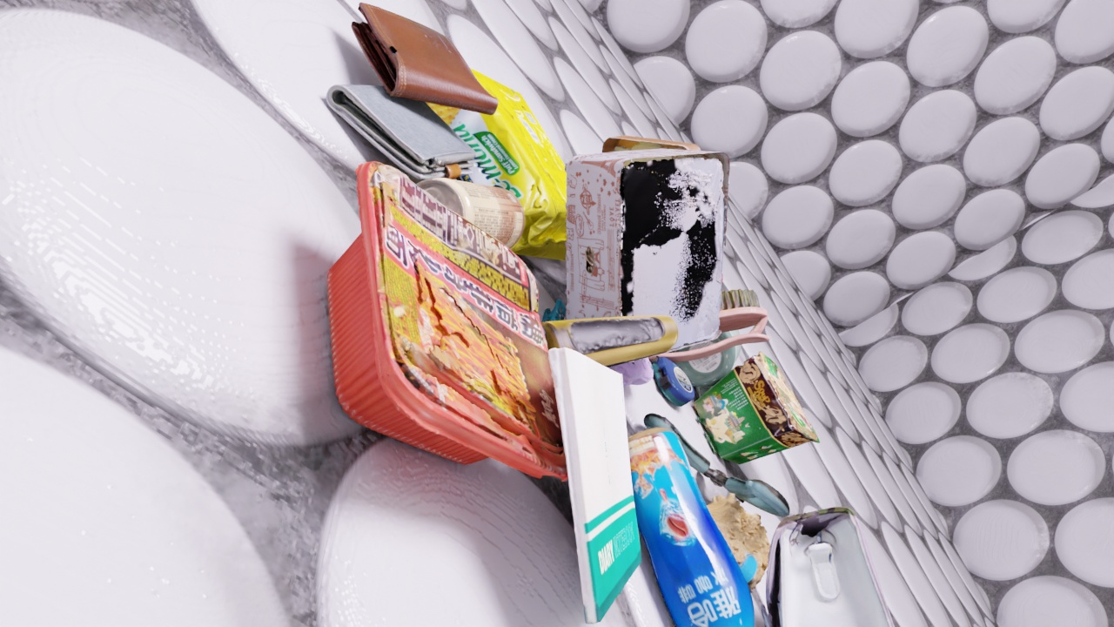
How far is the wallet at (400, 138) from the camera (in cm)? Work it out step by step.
Edges: (349, 85), (458, 177)
Physical span ≈ 12.2 cm
Apparent span = sqrt((458 - 349)^2 + (177 - 85)^2) = 143 px
Focal length ≈ 800 px
Distance from the camera = focal length * physical span / apparent span = 800 * 12.2 / 143 = 68.3 cm
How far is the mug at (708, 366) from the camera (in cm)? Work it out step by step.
Edges: (689, 379), (737, 347)
Physical span ≈ 7.5 cm
Apparent span = sqrt((737 - 689)^2 + (379 - 347)^2) = 58 px
Distance from the camera = focal length * physical span / apparent span = 800 * 7.5 / 58 = 103.4 cm
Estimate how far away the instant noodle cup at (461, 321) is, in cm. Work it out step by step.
Edges: (361, 165), (563, 480)
Physical span ≈ 22.6 cm
Apparent span = sqrt((563 - 361)^2 + (480 - 165)^2) = 374 px
Distance from the camera = focal length * physical span / apparent span = 800 * 22.6 / 374 = 48.3 cm
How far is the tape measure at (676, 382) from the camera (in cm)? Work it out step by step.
Edges: (657, 357), (685, 404)
Physical span ≈ 6.3 cm
Apparent span = sqrt((685 - 657)^2 + (404 - 357)^2) = 55 px
Distance from the camera = focal length * physical span / apparent span = 800 * 6.3 / 55 = 91.6 cm
